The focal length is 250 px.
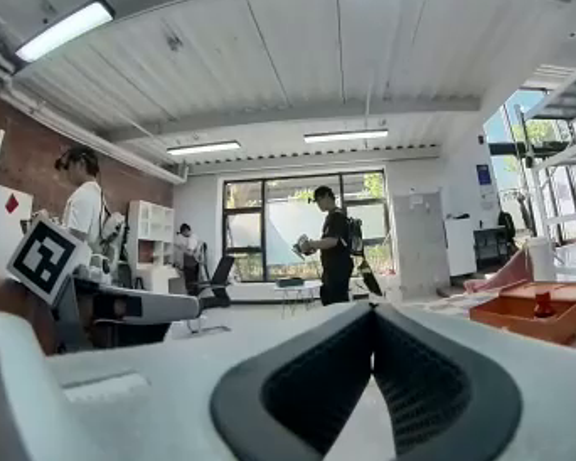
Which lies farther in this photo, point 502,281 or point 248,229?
point 248,229

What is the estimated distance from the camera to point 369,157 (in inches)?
189.42

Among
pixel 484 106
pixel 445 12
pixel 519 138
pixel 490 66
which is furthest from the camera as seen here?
pixel 519 138

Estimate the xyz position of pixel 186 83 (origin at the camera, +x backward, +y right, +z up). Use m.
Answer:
(-2.777, -1.298, 1.640)

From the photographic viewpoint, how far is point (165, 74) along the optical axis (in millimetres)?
2613

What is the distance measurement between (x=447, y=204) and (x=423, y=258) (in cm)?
129.7

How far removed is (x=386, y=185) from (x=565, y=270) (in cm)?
397.2

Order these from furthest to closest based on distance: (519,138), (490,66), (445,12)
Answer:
(519,138), (490,66), (445,12)

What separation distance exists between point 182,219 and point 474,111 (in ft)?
19.719

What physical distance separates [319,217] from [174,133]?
312.7cm

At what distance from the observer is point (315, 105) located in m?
3.157

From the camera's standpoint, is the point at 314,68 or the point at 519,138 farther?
the point at 519,138

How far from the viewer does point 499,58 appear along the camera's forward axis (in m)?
1.708

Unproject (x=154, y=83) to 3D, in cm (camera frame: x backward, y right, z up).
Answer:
(-275.9, -170.0, 162.4)

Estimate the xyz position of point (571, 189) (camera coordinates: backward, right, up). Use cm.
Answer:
(-356.3, 664.2, 68.1)

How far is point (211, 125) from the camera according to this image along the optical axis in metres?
3.490

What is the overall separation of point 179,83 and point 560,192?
25.328ft

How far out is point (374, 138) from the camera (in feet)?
13.876

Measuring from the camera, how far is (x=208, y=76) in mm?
2658

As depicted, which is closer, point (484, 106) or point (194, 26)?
point (194, 26)

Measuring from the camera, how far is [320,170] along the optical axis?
5291mm

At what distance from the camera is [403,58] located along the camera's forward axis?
2.066 metres

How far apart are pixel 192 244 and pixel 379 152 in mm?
4229
